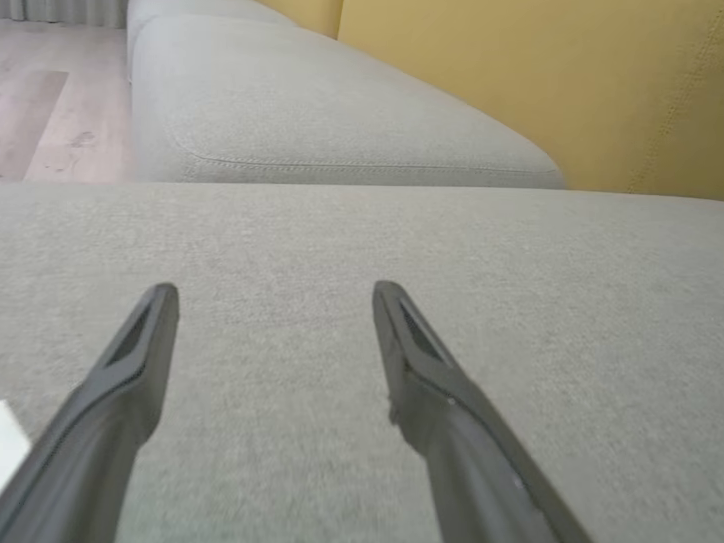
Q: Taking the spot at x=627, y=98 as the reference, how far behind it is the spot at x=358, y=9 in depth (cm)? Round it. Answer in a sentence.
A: The spot at x=358, y=9 sits deeper in the scene than the spot at x=627, y=98, by 70 centimetres.
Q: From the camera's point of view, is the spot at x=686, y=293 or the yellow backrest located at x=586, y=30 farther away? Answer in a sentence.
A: Of the pair the yellow backrest located at x=586, y=30 and the spot at x=686, y=293, the one farther out is the yellow backrest located at x=586, y=30.
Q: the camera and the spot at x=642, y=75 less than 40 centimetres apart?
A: no
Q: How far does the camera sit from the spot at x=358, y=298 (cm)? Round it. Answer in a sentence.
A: In this image, the depth of the spot at x=358, y=298 is roughly 24 centimetres.
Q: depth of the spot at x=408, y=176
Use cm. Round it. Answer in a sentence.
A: The spot at x=408, y=176 lies at roughly 60 centimetres from the camera.
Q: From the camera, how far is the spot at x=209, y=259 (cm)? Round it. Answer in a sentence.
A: The z-distance from the camera to the spot at x=209, y=259 is 24 centimetres.
